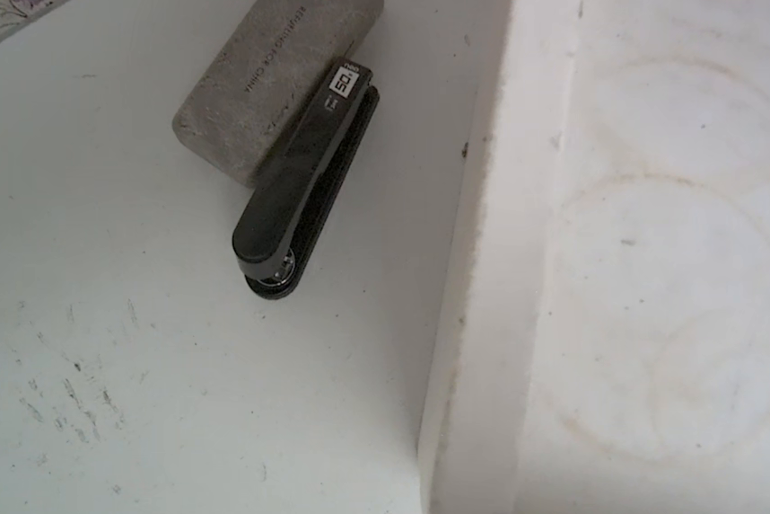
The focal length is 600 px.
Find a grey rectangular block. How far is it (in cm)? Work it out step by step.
Pixel: (311, 16)
Endpoints: (239, 26), (316, 82)
Apparent span = √((316 − 239)² + (82 − 26)²) = 95 px
True span ≈ 6.4 cm
Distance = focal length × true span / apparent span = 600 × 6.4 / 95 = 40.4 cm
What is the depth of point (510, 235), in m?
0.120
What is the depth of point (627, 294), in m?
0.145
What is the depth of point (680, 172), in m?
0.150
